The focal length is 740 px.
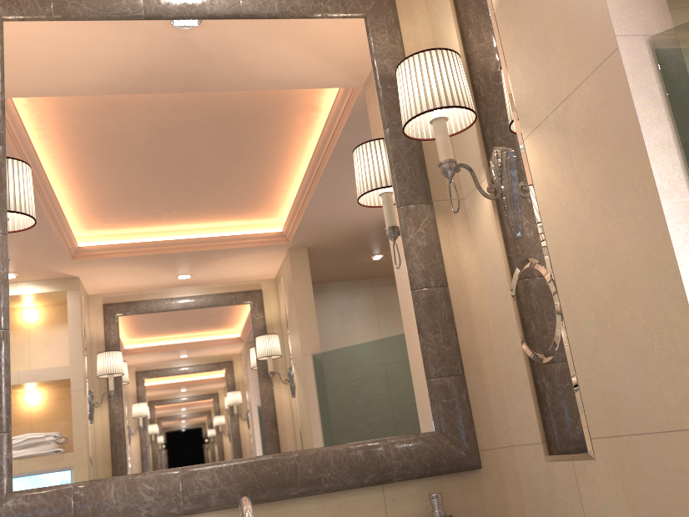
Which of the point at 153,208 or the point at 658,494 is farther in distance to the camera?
the point at 153,208

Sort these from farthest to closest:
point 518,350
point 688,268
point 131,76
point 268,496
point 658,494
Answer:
1. point 131,76
2. point 518,350
3. point 268,496
4. point 658,494
5. point 688,268

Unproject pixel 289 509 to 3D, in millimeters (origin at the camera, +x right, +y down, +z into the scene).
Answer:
(-124, 558, 1658)

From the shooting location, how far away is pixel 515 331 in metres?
1.74

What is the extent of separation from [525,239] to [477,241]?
0.27 metres

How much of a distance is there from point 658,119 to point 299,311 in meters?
0.90

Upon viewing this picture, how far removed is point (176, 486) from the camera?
5.20 feet

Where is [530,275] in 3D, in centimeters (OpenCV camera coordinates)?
(41, 4, 164)

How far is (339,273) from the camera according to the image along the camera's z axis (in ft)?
5.95

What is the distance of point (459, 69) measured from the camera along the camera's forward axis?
169 centimetres

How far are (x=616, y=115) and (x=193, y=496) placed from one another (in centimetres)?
114

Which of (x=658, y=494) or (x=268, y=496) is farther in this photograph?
(x=268, y=496)

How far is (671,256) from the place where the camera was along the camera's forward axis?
1182mm

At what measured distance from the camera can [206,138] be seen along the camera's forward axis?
184 cm

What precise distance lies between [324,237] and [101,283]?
0.54 m

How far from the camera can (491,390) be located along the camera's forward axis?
1.83 m

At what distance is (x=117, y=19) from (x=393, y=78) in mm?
732

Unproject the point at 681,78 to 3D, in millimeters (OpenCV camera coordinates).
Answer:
(1799, -961, 3954)

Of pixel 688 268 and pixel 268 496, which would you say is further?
pixel 268 496

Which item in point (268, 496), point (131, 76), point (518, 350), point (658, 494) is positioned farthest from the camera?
point (131, 76)

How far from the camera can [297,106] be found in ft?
6.29

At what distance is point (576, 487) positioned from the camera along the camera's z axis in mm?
1531

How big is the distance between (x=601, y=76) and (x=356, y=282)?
761 mm
